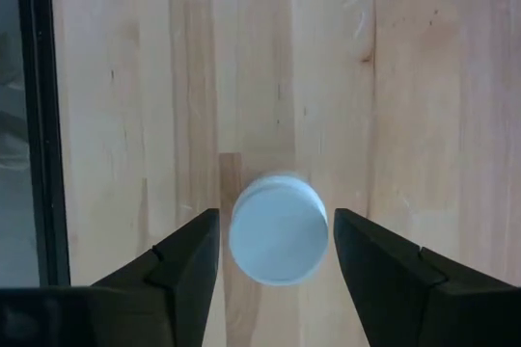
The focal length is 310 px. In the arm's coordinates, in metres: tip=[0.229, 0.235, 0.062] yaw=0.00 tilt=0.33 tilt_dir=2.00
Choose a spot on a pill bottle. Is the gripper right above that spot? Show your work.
Pill bottle: at (278, 228)
Spot straight below the gripper: (284, 227)
Gap right in the picture ≈ -0.002 m
Gap up in the picture ≈ 0.001 m
Picture right, in the arm's axes = (cos(yaw), sin(yaw)) = (cos(0.00), sin(0.00)) = (1.000, 0.000)
Picture up, in the arm's axes = (-sin(yaw), cos(yaw)) = (0.000, 1.000)
Move = gap right × picture right + gap up × picture up = -0.002 × (1.000, 0.000) + 0.001 × (0.000, 1.000) = (-0.002, 0.001) m
New position = tip + move = (0.229, 0.235) + (-0.002, 0.001) = (0.227, 0.236) m
Distance to move = √((-0.002)² + 0.001²) = 0.002 m
Lined up (within 0.02 m)? 0.002 < 0.02, so yes
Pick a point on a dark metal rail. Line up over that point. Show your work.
Dark metal rail: at (41, 145)
Spot straight below the gripper: (284, 227)
Gap right in the picture ≈ -0.150 m
Gap up in the picture ≈ 0.031 m
Picture right, in the arm's axes = (cos(yaw), sin(yaw)) = (cos(0.00), sin(0.00)) = (1.000, 0.000)
Picture up, in the arm's axes = (-sin(yaw), cos(yaw)) = (0.000, 1.000)
Move = gap right × picture right + gap up × picture up = -0.150 × (1.000, 0.000) + 0.031 × (0.000, 1.000) = (-0.150, 0.031) m
New position = tip + move = (0.229, 0.235) + (-0.150, 0.031) = (0.079, 0.266) m
Distance to move = √((-0.150)² + 0.031²) = 0.153 m
Already lined up (within 0.02 m)? 0.153 ≥ 0.02, so no
